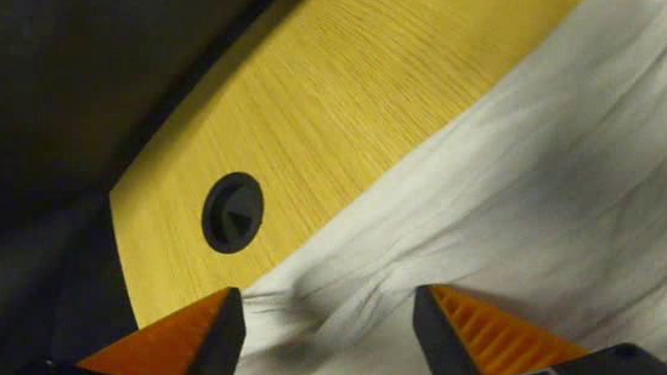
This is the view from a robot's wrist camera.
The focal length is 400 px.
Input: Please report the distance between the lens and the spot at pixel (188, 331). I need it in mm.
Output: Roughly 111 mm from the viewpoint.
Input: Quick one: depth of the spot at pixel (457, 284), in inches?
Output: 5.4 in.
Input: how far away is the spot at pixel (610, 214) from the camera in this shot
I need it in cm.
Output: Depth: 11.1 cm.
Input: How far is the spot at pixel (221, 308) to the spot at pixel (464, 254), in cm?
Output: That's roughly 9.0 cm.
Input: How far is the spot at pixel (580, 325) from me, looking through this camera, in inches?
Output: 4.2 in, roughly.
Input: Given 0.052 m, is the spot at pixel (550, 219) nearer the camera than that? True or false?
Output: false
